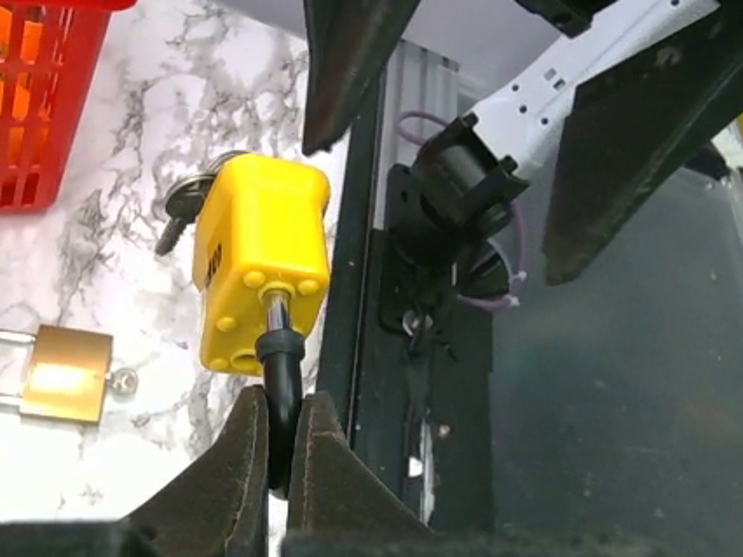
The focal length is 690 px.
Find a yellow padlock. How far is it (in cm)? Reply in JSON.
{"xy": [259, 227], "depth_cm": 15.2}
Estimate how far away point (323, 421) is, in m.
0.12
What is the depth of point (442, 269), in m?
0.64
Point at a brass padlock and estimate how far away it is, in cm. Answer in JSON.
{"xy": [68, 374], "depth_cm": 45.9}
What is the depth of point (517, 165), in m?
0.51
